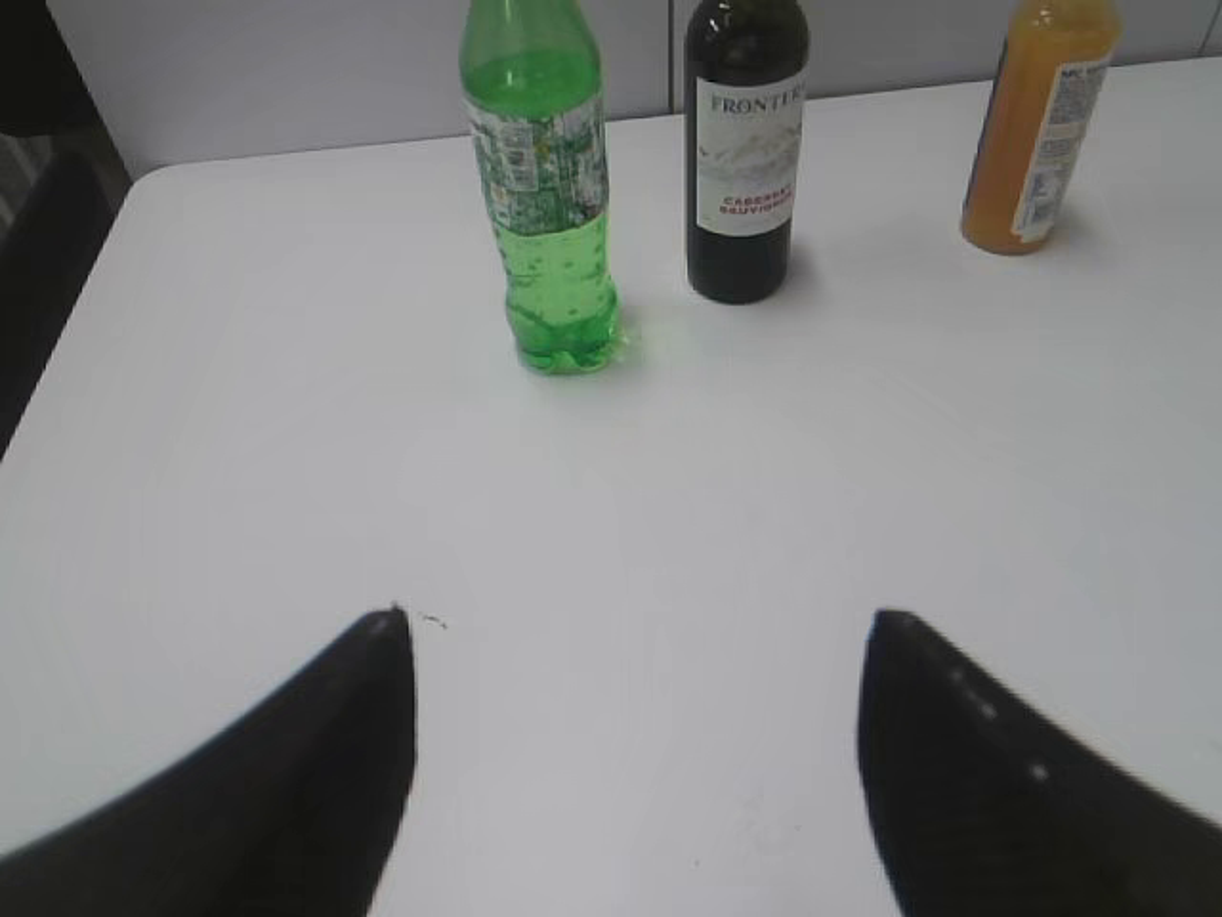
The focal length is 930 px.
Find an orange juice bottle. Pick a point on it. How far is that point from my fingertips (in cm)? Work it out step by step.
Where the fingertips would meet: at (634, 684), depth ~ 12.0 cm
Orange juice bottle: at (1037, 123), depth ~ 49.4 cm
Forward = object depth - fingertip depth = 49.4 - 12.0 = 37.4 cm
Right of the fingertips ~ 21.7 cm
Down from the fingertips ~ -19.3 cm
Total distance = sqrt(forward**2 + right**2 + down**2) = sqrt(37.4**2 + 21.7**2 + (-19.3)**2) = 47.4 cm
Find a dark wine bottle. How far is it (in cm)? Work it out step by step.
Location: (741, 151)
Opposite edges: (684, 152), (799, 152)
Size in the image = 799 - 684 = 115 px
Real size ~ 5.8 cm
Depth = focal length * real size / size in the image = 930 * 5.8 / 115 = 46.9 cm
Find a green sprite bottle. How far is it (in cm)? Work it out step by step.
Location: (541, 182)
Opposite edges: (482, 190), (608, 181)
Size in the image = sqrt((608 - 482)**2 + (190 - 181)**2) = 126 px
Real size ~ 5.9 cm
Depth = focal length * real size / size in the image = 930 * 5.9 / 126 = 43.5 cm
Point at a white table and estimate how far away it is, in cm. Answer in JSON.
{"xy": [632, 516], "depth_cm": 44.3}
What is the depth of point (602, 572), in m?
0.42
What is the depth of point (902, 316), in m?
0.53
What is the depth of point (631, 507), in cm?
44.6
